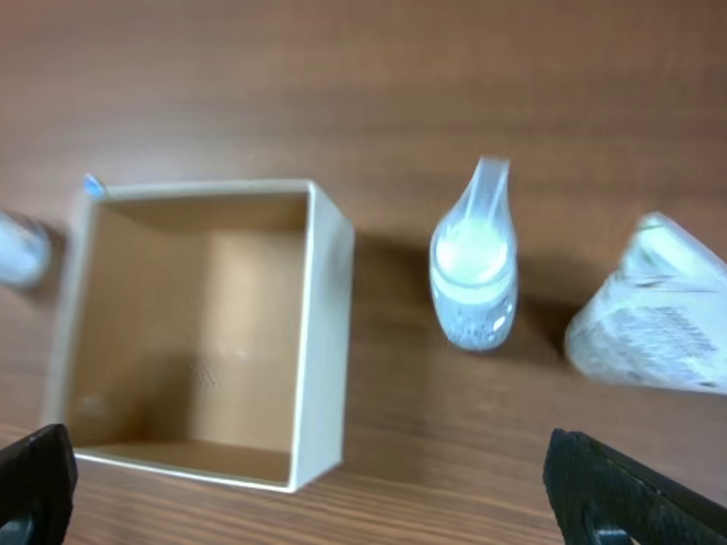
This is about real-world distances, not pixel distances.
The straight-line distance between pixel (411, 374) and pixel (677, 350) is 20 cm.
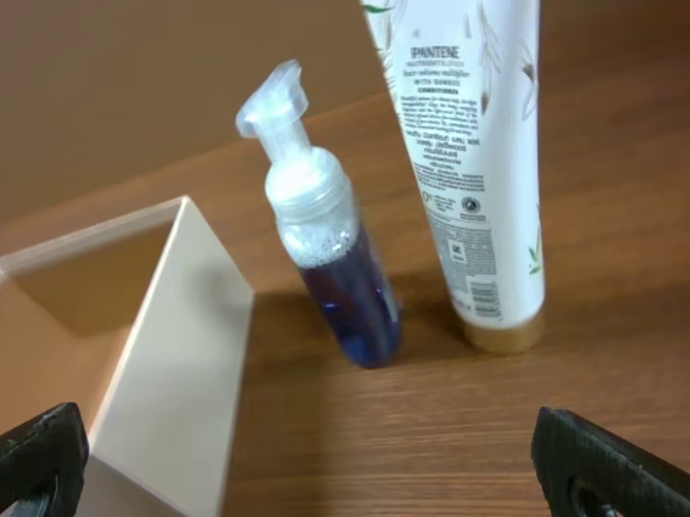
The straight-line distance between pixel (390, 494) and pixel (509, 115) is 18 cm.
